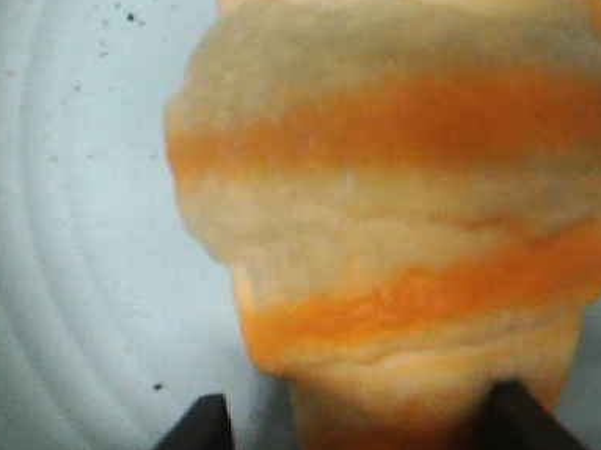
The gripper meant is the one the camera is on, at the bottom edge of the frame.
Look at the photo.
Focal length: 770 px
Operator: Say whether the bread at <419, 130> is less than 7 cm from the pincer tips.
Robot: yep
